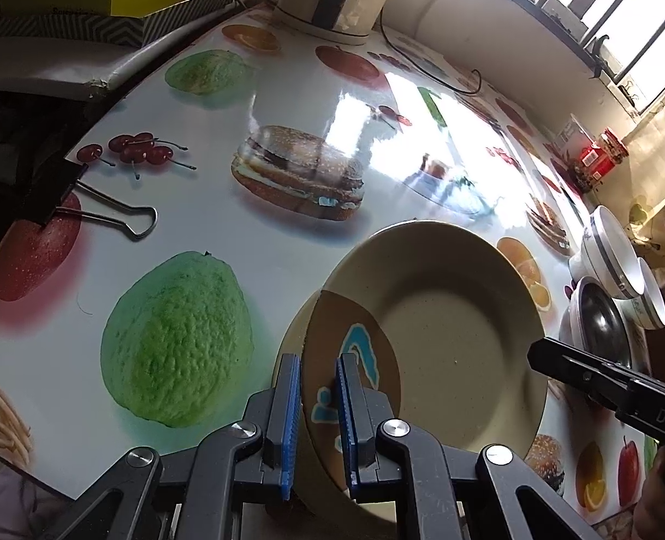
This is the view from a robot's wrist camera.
- Please report the distance between the lens and the spot at pixel (x=348, y=413). (Unit: centimetres) No need to be exact. Answer in a sentence.
- I'd say 9 cm.
- am i right that the spot at pixel (x=482, y=252) is further from camera than the spot at pixel (x=191, y=435)
Write 1 for yes and 0 for no.
- 1
- Checking: how far is the spot at pixel (x=310, y=442) from my camera right now? (Unit: centimetres) No need to be exact. Tell me briefly.
- 11 cm from the camera.
- In this picture, how far from the camera is the spot at pixel (x=273, y=172)? (Unit: centimetres) No need to be exact. Answer in a sentence.
- The depth is 22 cm.
- Looking at this photo, is the spot at pixel (x=362, y=273) or the spot at pixel (x=512, y=462) farther from where the picture was taken? Answer in a sentence.
- The spot at pixel (x=362, y=273) is further.
